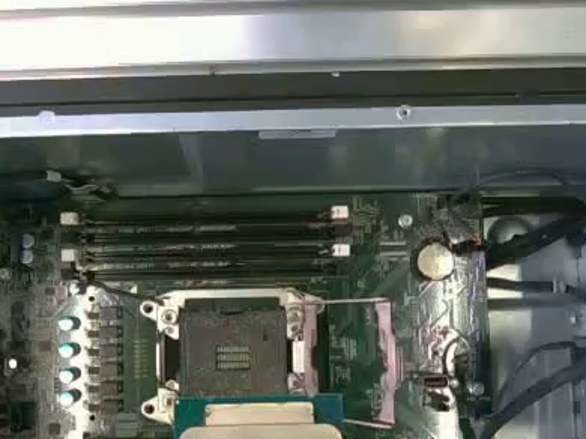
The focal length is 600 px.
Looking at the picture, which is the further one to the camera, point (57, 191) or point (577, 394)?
point (577, 394)

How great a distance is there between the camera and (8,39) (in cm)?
35.5

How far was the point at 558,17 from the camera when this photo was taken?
392 mm

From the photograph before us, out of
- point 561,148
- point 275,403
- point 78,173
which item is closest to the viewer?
point 275,403

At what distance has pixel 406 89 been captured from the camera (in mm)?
199

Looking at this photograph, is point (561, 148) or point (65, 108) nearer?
point (65, 108)

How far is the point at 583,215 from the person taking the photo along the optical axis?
358 mm

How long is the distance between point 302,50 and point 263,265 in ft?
0.445

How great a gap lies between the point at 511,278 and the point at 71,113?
10.82 inches

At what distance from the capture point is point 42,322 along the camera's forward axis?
319 mm

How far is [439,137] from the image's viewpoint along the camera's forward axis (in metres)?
0.250

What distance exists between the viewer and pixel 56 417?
312 millimetres

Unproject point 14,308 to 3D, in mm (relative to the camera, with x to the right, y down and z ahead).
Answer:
(-157, 50, 318)

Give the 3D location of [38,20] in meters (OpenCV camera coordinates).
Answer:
(-0.156, -0.123, 0.359)

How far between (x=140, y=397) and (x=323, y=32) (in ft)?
0.796

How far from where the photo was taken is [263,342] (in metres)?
0.326

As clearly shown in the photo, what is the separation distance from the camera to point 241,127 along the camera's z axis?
0.633ft

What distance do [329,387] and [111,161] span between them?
0.168 meters

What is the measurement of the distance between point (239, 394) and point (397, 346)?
9.2 centimetres

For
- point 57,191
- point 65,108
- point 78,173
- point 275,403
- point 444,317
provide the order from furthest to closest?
1. point 444,317
2. point 57,191
3. point 78,173
4. point 65,108
5. point 275,403

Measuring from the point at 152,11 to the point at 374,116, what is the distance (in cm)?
22.5

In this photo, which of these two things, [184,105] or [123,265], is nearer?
[184,105]

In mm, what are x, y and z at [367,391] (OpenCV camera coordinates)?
(41, 95, 330)
